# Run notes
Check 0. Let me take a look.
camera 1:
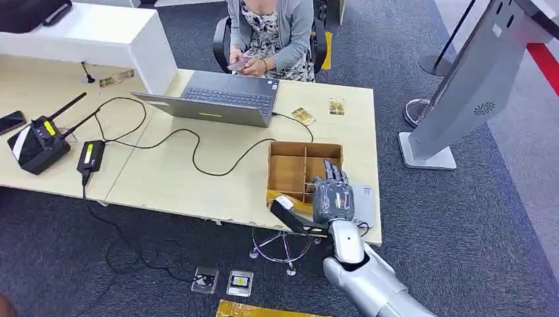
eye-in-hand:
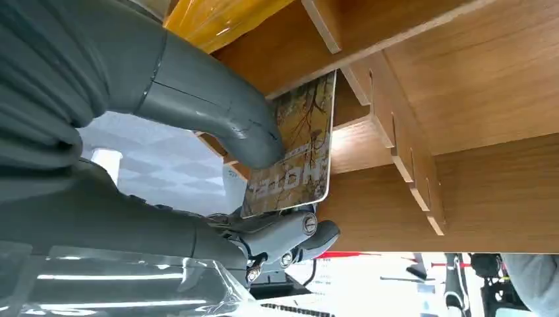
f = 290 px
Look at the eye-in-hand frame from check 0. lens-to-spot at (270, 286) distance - 1.1m
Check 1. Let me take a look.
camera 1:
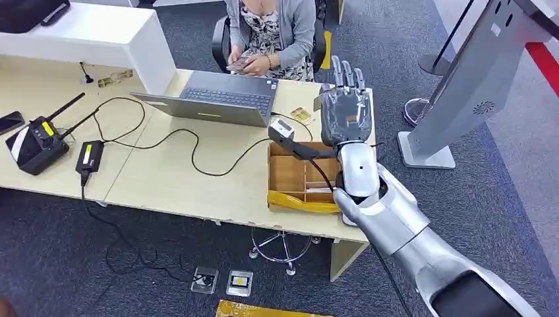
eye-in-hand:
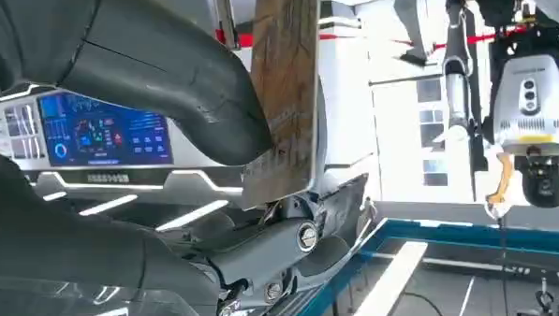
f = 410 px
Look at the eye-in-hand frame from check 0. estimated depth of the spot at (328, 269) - 5.4m
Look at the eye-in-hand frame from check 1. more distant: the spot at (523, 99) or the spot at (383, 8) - The spot at (383, 8)
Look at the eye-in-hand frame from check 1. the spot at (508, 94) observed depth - 1.6m
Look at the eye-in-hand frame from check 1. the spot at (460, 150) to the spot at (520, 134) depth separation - 3.9m
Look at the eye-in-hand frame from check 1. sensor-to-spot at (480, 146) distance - 5.4m
